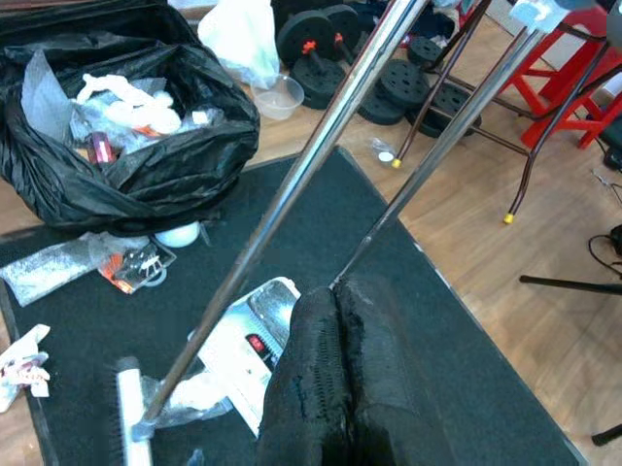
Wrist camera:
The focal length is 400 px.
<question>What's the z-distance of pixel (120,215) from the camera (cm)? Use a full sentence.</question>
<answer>The camera sees pixel (120,215) at a depth of 68.7 centimeters.</answer>
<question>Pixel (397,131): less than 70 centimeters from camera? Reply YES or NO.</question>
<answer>NO</answer>
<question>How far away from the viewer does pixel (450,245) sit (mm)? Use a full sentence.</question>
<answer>The camera sees pixel (450,245) at a depth of 1128 millimeters.</answer>
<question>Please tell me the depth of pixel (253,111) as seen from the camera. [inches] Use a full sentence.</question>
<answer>Relative to the camera, pixel (253,111) sits at a depth of 34.1 inches.</answer>
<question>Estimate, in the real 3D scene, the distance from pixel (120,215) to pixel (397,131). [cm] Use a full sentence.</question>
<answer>The actual distance between pixel (120,215) and pixel (397,131) is close to 95.5 centimeters.</answer>
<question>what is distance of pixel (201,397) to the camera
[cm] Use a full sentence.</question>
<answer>From the viewpoint of this photo, pixel (201,397) is 71.9 centimeters away.</answer>
